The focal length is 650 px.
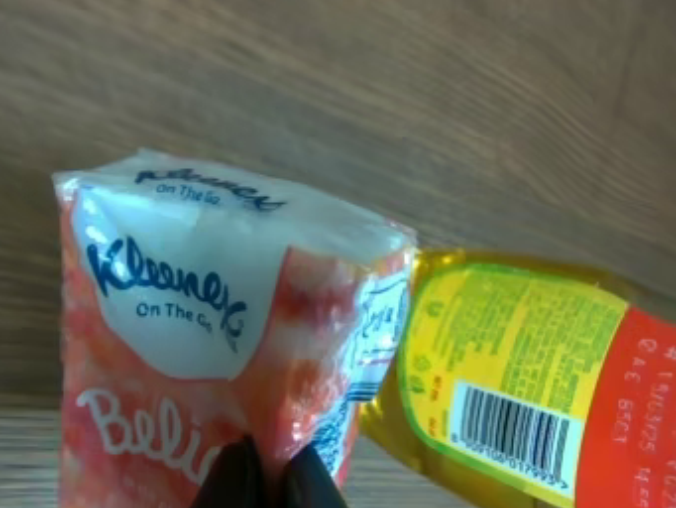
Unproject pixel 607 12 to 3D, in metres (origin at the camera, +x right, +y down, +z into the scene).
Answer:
(0.109, -0.098, 0.271)

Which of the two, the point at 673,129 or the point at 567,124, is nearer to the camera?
the point at 567,124

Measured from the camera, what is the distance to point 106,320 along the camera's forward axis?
0.093 metres

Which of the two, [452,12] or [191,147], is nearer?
[191,147]

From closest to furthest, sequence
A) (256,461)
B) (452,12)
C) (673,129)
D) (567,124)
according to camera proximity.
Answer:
(256,461) → (452,12) → (567,124) → (673,129)

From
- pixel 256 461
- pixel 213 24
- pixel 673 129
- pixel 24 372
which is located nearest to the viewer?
pixel 256 461

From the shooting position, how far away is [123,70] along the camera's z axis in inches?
5.42

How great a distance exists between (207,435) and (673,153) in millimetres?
305

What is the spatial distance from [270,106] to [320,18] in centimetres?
2.9

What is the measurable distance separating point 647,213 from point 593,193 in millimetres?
52

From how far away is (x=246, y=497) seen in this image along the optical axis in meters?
0.075

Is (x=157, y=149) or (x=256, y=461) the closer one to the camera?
(x=256, y=461)

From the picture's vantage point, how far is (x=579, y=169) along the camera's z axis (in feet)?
0.888

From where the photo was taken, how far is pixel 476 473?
157 millimetres

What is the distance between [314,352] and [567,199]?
0.694ft

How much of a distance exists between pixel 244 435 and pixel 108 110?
84mm

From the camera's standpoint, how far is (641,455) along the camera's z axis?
129mm

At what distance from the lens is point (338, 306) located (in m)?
0.080

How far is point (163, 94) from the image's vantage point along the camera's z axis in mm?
145

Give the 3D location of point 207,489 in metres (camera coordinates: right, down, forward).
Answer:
(-0.016, 0.028, 0.076)

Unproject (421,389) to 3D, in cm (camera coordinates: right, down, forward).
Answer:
(2.0, 3.4, 16.6)

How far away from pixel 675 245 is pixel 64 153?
0.308m

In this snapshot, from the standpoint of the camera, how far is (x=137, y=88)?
140 millimetres
